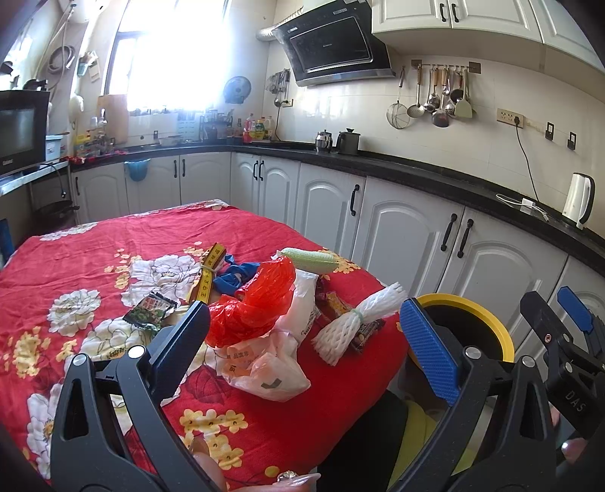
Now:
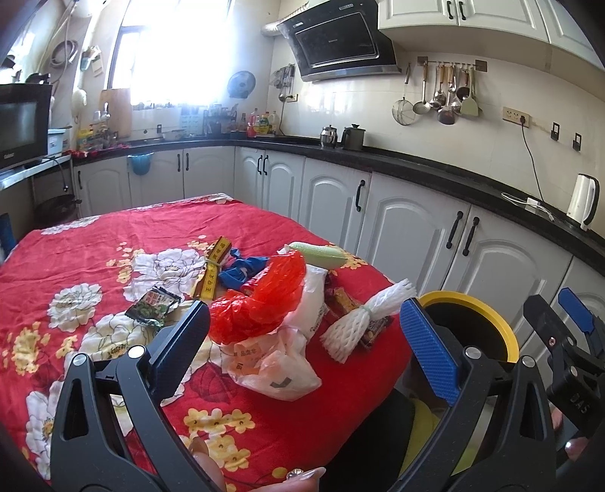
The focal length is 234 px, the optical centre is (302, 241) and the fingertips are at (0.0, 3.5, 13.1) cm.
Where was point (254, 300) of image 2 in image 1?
[245, 305]
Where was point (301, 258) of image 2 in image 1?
[290, 264]
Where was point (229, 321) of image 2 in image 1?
[222, 325]
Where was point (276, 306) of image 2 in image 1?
[266, 310]
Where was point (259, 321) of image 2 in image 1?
[251, 325]
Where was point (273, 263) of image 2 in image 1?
[263, 269]
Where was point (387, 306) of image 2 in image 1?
[377, 309]
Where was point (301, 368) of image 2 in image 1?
[291, 370]
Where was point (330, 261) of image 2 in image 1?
[321, 266]
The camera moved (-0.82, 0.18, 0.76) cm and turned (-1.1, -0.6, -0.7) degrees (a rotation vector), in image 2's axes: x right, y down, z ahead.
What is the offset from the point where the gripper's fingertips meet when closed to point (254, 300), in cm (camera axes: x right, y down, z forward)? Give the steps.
Match in image 1: (245, 305)
Lens distortion: small
Without the rotation = (245, 305) rotated by (1.1, 0.6, 0.7) degrees = (247, 299)
Shift in x = 247 - 254 = -7 px, too small to triangulate
Estimated depth: about 19.7 cm
Right of the camera: about -4.2 cm
Down from the camera: about 5.2 cm
From the fingertips = (right, down, depth) - fingertips = (-4.2, 5.2, 19.7) - (0.0, 3.5, 13.1) = (-4.2, 1.7, 6.6) cm
Would the fingertips close on that exact spot? no
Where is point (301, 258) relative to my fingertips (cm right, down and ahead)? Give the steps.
Match in image 1: (290, 264)
Lens distortion: small
Without the rotation = (290, 264) rotated by (1.1, 0.6, 0.7) degrees = (292, 259)
Shift in x = 292 - 301 = -9 px, too small to triangulate
Estimated depth: about 19.9 cm
Right of the camera = (x - centre x) * depth / focal length = (301 - 302) * 19.9 / 234 = -0.1 cm
Down from the camera = (y - centre y) * depth / focal length = (258 - 241) * 19.9 / 234 = 1.4 cm
From the fingertips = (right, down, depth) - fingertips = (-0.1, 1.4, 19.9) - (0.0, 3.5, 13.1) = (-0.1, -2.1, 6.8) cm
Would the fingertips close on that exact spot? no
